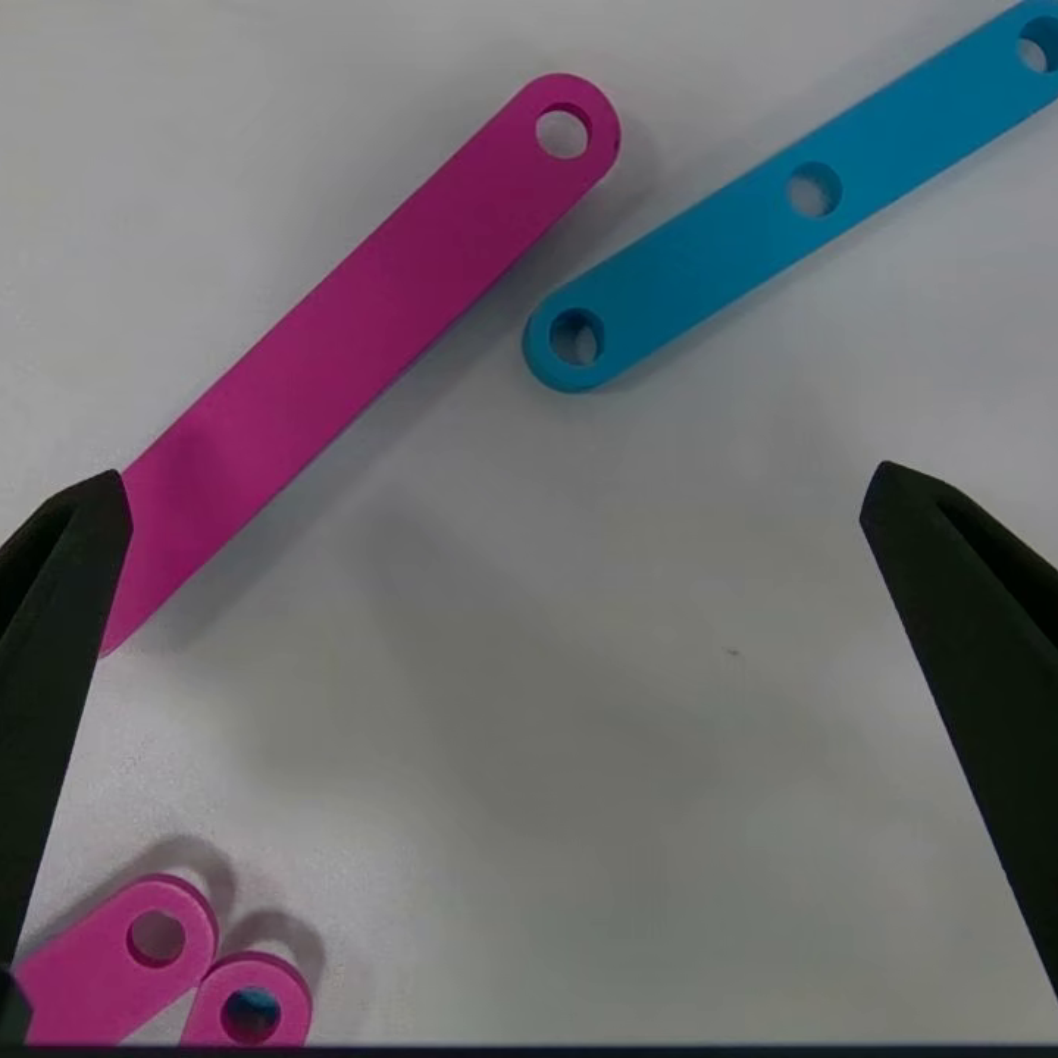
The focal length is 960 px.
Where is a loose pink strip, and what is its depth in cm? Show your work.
Location: (372, 338)
Endpoints: (291, 310), (375, 398)
Size in the image = √((375 − 291)² + (398 − 310)²) = 122 px
Actual size ≈ 2.0 cm
Depth = focal length × actual size ÷ size in the image = 960 × 2.0 ÷ 122 = 15.7 cm
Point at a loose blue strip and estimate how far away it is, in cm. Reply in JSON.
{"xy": [805, 193], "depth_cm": 17.5}
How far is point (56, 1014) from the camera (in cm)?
15.7
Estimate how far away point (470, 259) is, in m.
0.161
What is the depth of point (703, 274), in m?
0.168
